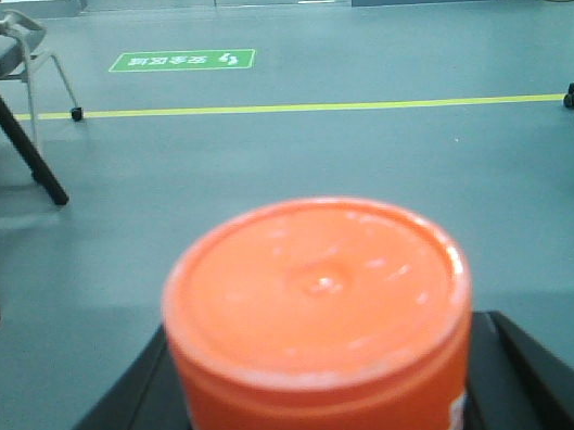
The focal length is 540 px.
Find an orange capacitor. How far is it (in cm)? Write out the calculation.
Position in the image: (317, 286)
Endpoints: (167, 339), (469, 339)
Size in pixels = 469 − 167 = 302 px
Real size ≈ 4.2 cm
Depth = focal length × real size / size in pixels = 540 × 4.2 / 302 = 7.5 cm
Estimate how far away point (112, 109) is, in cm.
242.4
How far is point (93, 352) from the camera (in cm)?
132.7
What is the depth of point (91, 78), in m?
2.73
